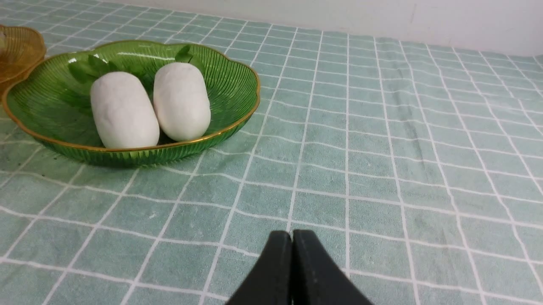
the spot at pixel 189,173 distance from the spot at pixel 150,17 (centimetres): 50.3
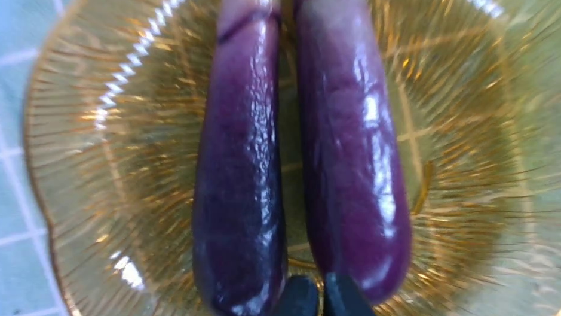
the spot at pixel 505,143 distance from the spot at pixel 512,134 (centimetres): 0.5
